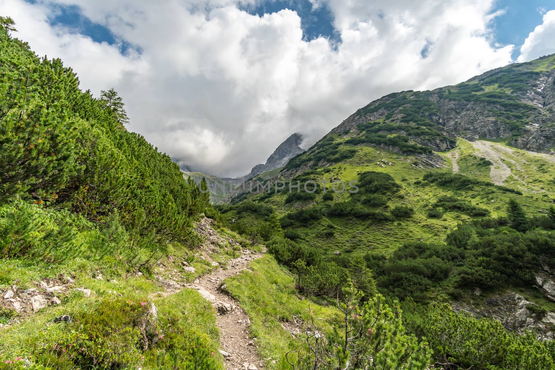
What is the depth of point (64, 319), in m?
3.975
